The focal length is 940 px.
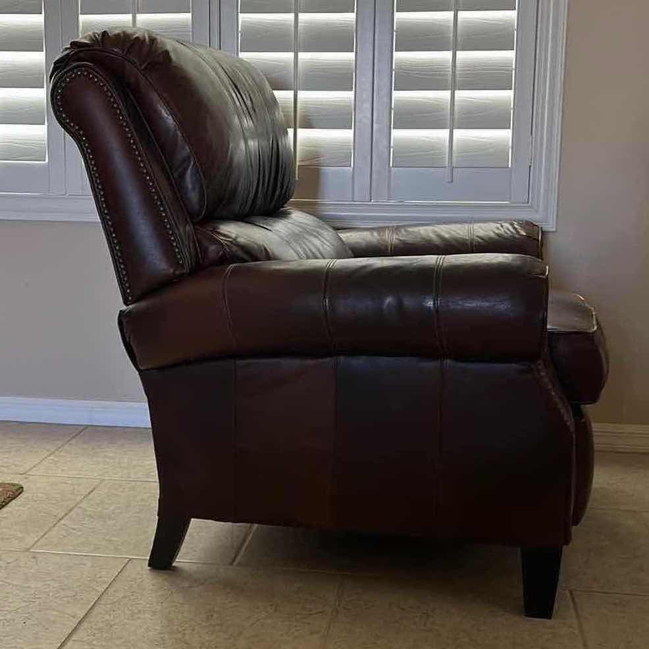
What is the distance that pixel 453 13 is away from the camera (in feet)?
8.79

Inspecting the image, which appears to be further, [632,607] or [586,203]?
[586,203]

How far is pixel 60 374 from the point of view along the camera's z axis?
3020mm

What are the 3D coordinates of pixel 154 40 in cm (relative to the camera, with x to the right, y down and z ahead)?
(-33, -55, 181)

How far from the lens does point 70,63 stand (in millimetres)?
1728

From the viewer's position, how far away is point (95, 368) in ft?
9.86

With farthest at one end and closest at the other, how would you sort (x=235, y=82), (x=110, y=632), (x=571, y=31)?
1. (x=571, y=31)
2. (x=235, y=82)
3. (x=110, y=632)

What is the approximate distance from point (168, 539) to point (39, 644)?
35 centimetres

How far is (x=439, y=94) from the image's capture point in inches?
107

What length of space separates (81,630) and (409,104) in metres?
1.75

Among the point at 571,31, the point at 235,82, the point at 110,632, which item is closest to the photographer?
the point at 110,632

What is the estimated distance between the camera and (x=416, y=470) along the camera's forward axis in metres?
1.71

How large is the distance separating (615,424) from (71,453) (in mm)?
1605

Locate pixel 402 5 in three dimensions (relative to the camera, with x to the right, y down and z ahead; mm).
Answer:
(224, -917, 2703)

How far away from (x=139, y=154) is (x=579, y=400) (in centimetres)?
94

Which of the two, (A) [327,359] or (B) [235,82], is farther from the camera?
(B) [235,82]

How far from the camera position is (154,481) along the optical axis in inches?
97.3

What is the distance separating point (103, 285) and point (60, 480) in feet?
2.38

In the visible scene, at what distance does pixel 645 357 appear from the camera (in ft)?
9.13

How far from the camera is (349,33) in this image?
275 centimetres

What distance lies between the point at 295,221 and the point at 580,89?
98 cm

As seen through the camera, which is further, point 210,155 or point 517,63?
point 517,63

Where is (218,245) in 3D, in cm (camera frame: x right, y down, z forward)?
(-20, -15, 180)
